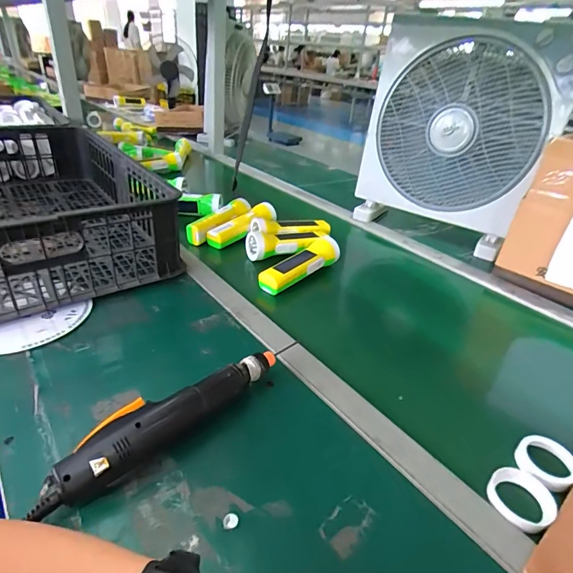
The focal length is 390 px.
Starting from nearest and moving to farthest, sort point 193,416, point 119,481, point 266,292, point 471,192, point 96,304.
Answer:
point 119,481 < point 193,416 < point 96,304 < point 266,292 < point 471,192

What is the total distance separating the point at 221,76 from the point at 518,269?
1181 millimetres

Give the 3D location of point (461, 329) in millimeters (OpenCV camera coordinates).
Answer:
(404, 98, 896)

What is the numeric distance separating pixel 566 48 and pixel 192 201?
76.0 cm

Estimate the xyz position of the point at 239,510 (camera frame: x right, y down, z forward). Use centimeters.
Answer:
(-4.1, 19.4, 33.6)

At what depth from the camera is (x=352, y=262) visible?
1096 mm

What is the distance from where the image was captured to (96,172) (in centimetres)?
91.6

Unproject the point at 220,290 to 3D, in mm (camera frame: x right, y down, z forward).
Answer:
(-107, 6, 630)

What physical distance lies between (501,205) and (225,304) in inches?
24.59

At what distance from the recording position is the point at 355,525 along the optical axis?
0.33 meters

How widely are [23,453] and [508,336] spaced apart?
2.607 feet

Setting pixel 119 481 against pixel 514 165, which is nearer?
pixel 119 481

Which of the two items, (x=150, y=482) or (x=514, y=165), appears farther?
(x=514, y=165)

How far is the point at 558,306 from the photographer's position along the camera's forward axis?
686mm

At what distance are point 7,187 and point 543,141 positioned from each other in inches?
44.08

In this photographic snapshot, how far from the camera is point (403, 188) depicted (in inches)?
36.74

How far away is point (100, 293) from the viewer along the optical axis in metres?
0.58

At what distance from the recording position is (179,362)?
19.13 inches

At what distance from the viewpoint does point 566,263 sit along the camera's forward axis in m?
0.64

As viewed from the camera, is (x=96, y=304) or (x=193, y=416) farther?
(x=96, y=304)

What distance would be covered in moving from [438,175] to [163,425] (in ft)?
2.53

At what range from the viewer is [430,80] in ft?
2.67

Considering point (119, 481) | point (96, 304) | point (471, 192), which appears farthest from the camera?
point (471, 192)
